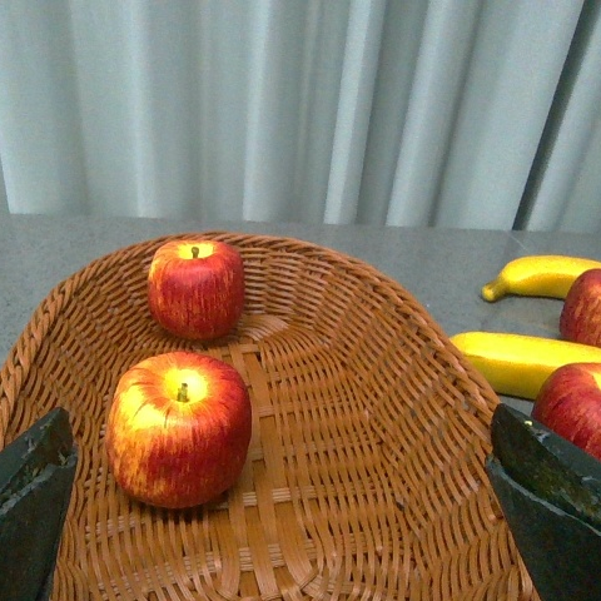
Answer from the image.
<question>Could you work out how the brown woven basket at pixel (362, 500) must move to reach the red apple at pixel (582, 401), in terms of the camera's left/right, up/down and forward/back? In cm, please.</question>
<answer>11.5 cm to the right, 4.7 cm up, 0.7 cm forward</answer>
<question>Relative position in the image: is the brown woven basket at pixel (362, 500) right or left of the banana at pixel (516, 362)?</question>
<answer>left</answer>
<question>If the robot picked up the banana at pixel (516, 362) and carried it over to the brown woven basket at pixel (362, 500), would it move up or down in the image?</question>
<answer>down</answer>
